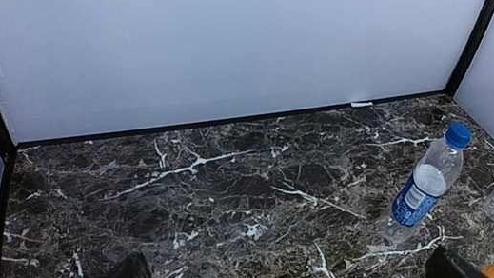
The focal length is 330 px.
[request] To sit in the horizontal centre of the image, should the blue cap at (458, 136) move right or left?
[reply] left
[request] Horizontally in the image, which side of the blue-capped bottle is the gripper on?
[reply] left
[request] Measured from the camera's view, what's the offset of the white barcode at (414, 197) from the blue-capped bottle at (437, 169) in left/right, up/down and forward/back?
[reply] left: 1 cm, down: 4 cm and forward: 3 cm
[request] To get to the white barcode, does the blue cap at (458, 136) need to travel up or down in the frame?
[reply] down
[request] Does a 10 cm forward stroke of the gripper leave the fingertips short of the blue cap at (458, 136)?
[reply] yes
